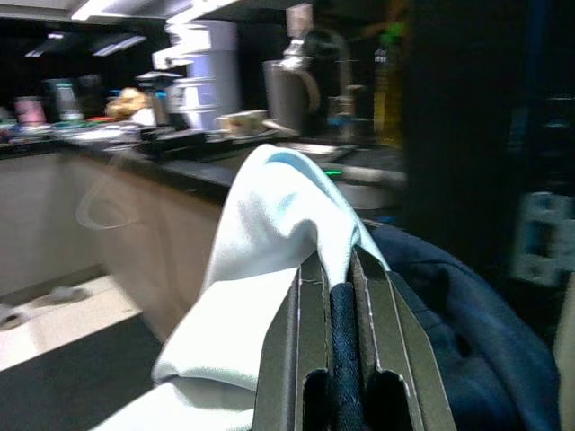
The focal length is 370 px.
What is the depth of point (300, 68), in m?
0.930
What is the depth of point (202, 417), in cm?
10.5
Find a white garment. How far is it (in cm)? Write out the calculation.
Location: (286, 211)
Opposite edges: (175, 378), (337, 189)
Size in pixels = √((337 - 175)² + (378 - 189)²) = 249 px
True size ≈ 7.8 cm
Distance from the camera = focal length · true size / size in pixels = 370 · 7.8 / 249 = 11.6 cm
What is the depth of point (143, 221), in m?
1.006
